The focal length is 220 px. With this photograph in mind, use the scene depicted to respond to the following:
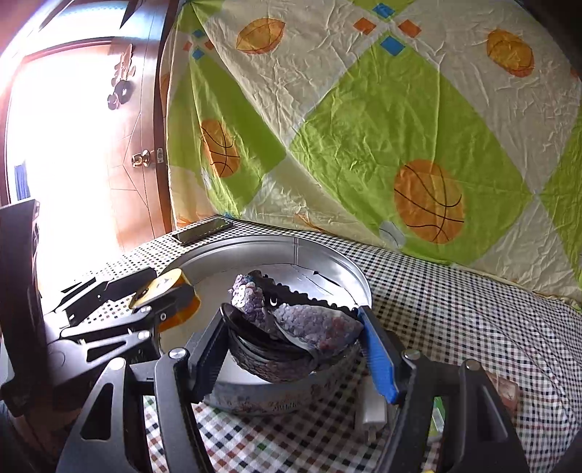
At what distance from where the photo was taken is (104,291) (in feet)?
0.45

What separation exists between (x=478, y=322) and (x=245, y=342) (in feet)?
1.18

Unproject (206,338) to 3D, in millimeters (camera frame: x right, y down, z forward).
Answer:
(-35, 35, 80)

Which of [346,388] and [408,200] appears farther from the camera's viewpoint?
[408,200]

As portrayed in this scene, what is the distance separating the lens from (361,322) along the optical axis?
9.6 cm

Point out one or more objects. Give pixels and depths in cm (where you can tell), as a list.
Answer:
- yellow block (170, 281): 15.4 cm
- white charger (370, 411): 13.7 cm
- dark band (259, 332)

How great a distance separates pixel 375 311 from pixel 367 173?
25.7 centimetres

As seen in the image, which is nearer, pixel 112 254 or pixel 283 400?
pixel 283 400

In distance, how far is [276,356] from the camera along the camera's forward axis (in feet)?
0.28

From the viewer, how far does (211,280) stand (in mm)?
345

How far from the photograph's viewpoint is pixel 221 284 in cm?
33.9

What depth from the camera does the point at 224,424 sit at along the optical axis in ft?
0.49

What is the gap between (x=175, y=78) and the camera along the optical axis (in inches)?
18.26

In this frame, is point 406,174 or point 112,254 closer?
point 406,174

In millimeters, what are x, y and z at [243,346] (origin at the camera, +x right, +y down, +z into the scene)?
(-22, 43, 91)

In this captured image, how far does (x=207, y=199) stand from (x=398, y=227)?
54.0cm

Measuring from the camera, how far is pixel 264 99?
418 mm

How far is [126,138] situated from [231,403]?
3.421 feet
